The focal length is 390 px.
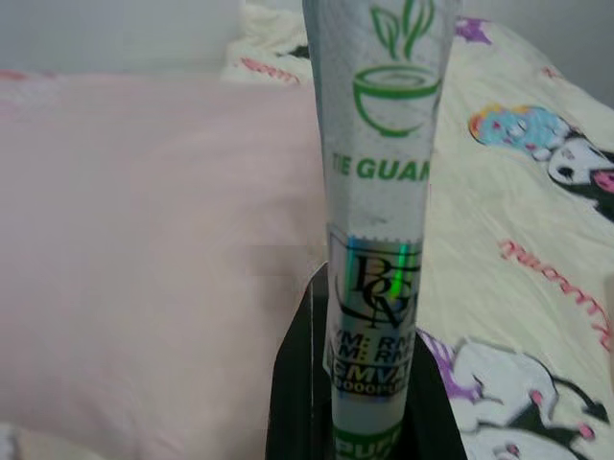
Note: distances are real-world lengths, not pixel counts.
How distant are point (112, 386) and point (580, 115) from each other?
69.1cm

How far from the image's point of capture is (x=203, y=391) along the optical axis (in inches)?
8.20

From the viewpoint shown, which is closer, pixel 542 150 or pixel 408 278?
pixel 408 278

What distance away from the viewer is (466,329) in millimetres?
341

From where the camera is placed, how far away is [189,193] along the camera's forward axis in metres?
0.274

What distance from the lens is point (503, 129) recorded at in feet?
1.818

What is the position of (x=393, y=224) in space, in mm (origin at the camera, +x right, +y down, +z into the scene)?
(12, 0, 53)

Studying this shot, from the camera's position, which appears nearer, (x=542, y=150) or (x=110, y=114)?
(x=110, y=114)

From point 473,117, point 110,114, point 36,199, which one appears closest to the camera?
point 36,199

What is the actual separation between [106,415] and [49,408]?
4.1 cm

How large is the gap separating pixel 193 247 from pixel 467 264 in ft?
0.918

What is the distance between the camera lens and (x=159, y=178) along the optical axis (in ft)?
0.928

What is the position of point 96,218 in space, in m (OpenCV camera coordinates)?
(-0.144, -0.006, 0.260)

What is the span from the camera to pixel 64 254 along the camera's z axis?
9.58 inches

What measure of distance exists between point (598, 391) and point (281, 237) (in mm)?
295

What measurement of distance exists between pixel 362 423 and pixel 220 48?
874 mm

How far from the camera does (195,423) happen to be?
0.203 m

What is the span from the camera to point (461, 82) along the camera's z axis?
0.651m

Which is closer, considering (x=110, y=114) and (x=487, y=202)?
(x=110, y=114)

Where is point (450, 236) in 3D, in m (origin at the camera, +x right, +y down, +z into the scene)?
(0.154, 0.010, 0.421)

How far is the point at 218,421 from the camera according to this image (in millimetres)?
205

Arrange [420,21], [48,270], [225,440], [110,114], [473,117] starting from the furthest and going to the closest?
[473,117]
[110,114]
[48,270]
[225,440]
[420,21]

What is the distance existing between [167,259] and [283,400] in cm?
19.5
